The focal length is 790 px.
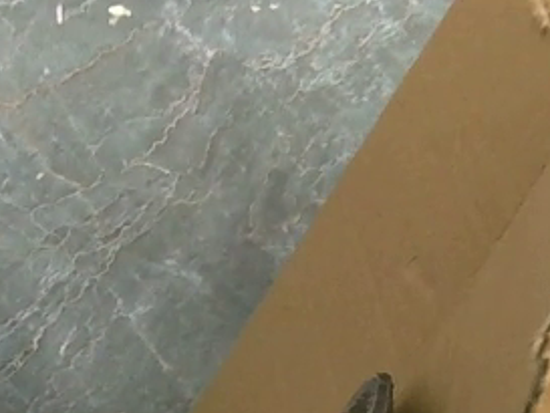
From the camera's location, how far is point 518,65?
14.6 cm

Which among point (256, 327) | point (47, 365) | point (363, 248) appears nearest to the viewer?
point (363, 248)

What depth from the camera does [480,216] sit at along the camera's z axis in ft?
0.470

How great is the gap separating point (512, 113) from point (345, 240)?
59 millimetres

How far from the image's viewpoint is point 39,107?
286mm

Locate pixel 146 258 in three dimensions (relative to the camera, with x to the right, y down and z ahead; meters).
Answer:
(-0.042, 0.018, 0.279)

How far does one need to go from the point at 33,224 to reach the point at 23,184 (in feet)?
0.045

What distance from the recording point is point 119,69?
0.310 meters

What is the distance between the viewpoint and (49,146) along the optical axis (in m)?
0.281

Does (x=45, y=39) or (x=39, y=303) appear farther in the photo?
(x=45, y=39)

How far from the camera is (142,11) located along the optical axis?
0.327m

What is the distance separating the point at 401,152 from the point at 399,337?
44 mm

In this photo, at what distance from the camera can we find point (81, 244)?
27.0 cm

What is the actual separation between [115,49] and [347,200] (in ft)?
0.492

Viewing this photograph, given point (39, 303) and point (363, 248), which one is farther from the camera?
point (39, 303)

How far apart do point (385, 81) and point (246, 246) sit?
0.129m

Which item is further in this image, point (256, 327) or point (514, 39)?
point (256, 327)

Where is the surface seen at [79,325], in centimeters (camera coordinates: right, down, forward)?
(-5.9, 3.7, 25.7)

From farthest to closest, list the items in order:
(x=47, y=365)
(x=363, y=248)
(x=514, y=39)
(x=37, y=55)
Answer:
(x=37, y=55) > (x=47, y=365) > (x=363, y=248) > (x=514, y=39)

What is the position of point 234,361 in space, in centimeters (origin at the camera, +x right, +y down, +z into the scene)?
(-1.1, 4.5, 23.0)

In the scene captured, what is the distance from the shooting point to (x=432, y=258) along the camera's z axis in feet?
0.505

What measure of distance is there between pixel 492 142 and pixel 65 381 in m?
0.158

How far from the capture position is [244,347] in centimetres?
22.6
